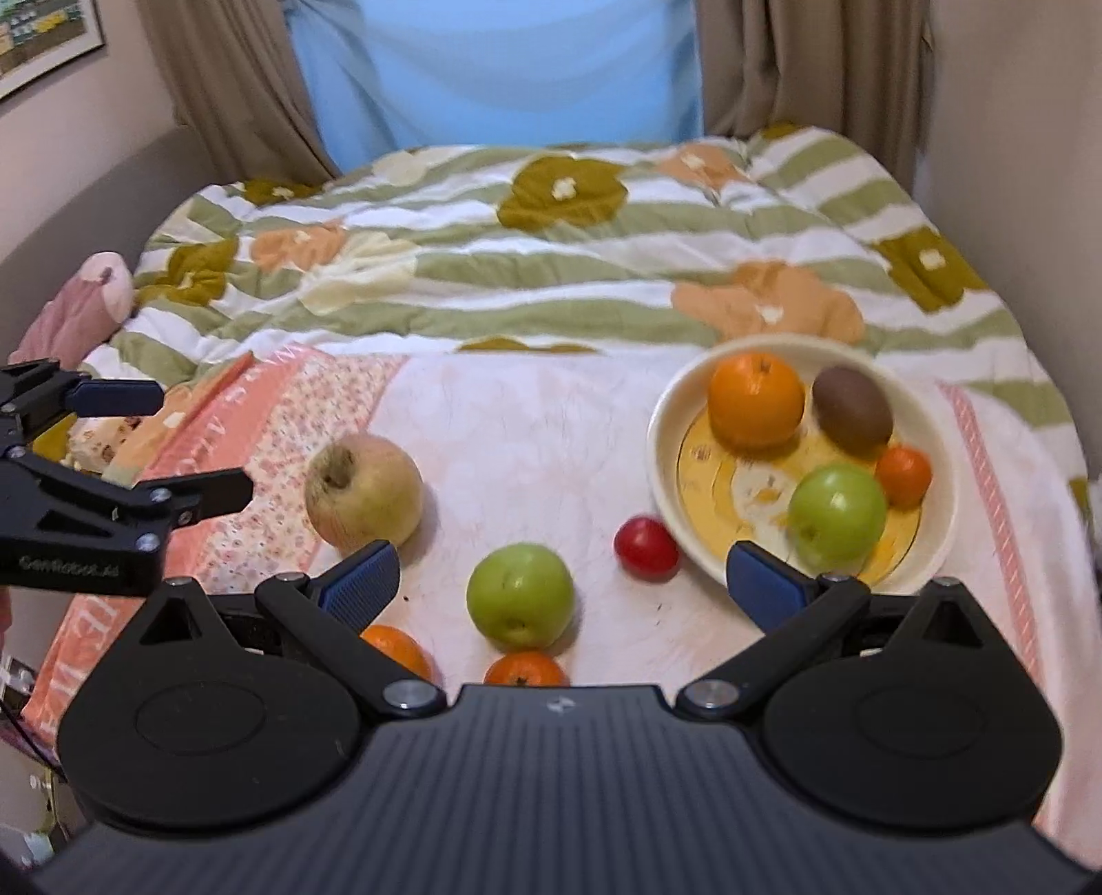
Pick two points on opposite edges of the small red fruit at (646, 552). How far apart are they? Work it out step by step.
True span ≈ 4.0 cm
Endpoints: (625, 522), (667, 581)
Span in pixels = √((667 - 625)² + (581 - 522)²) = 72 px
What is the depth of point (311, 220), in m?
1.031
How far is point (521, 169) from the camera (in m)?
0.981
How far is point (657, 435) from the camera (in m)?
0.294
